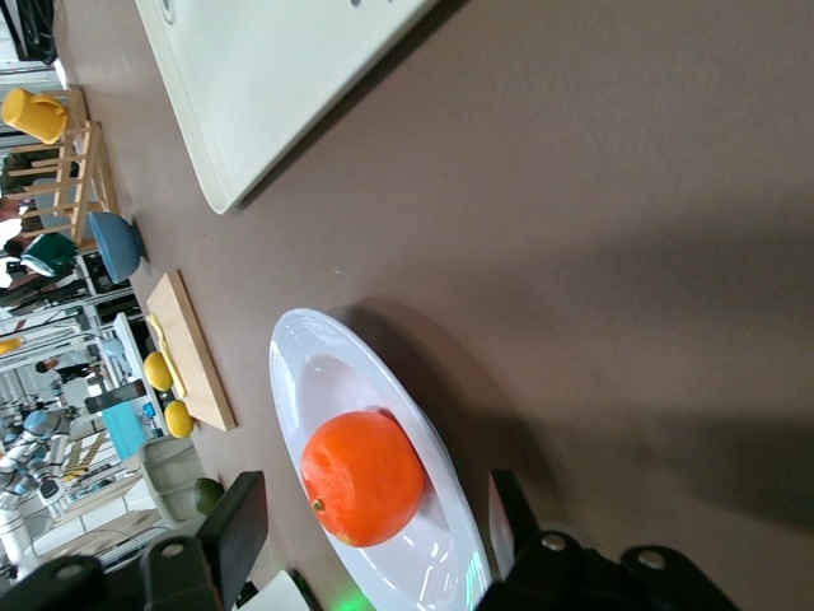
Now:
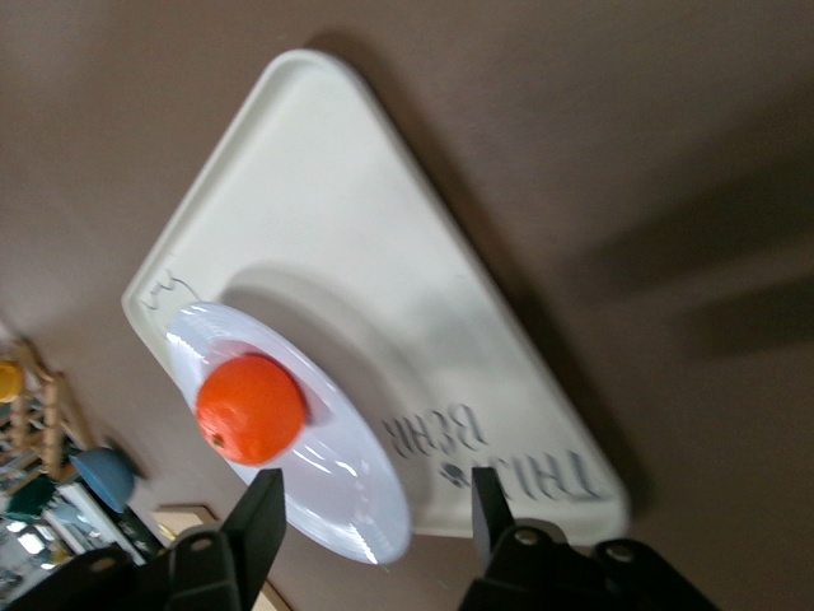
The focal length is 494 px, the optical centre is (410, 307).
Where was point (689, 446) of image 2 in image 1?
out of view
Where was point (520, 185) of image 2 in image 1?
out of view
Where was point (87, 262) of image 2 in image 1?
out of view
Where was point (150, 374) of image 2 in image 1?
[141, 54]
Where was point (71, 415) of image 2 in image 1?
[102, 176]
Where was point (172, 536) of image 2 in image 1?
[157, 325]
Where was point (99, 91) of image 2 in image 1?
out of view
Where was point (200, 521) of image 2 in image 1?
[170, 283]
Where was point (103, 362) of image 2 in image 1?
[117, 69]
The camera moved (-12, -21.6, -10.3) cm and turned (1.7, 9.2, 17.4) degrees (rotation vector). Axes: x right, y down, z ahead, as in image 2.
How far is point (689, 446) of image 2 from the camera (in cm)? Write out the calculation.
Same point in image 1: out of view, so can't triangulate
Estimated depth ≈ 19.8 cm
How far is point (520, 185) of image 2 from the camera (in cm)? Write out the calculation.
Same point in image 1: out of view, so can't triangulate
Estimated depth ≈ 18.2 cm
